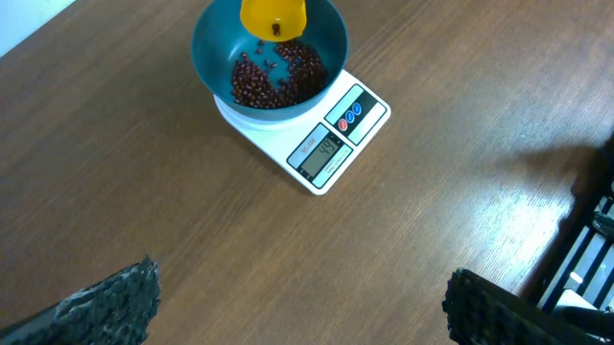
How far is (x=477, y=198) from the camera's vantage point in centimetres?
39.5

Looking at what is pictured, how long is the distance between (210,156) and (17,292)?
0.27 metres

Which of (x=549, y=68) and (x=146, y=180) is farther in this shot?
(x=549, y=68)

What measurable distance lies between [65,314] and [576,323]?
0.44 meters

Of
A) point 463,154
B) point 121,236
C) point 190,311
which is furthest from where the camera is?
point 463,154

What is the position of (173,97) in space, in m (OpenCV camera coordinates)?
(-0.186, -0.106, 0.430)

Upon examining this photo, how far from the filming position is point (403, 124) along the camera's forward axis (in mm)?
421

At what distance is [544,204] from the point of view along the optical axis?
1.292 ft

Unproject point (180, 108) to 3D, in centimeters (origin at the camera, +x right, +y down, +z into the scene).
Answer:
(-17.4, -8.9, 42.5)

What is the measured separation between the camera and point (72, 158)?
15.97 inches

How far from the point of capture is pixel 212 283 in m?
0.36

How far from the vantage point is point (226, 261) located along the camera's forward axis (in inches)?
14.64

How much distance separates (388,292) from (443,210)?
124 millimetres

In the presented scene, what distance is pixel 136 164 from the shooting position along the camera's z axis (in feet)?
1.33

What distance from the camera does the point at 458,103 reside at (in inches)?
16.91

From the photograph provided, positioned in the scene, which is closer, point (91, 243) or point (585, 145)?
point (91, 243)

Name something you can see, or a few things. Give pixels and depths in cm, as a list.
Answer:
- scoop (273, 16): 30.6 cm
- bowl (216, 48): 37.2 cm
- lit scale display (323, 151): 39.0 cm

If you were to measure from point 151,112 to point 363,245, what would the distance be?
33.2cm
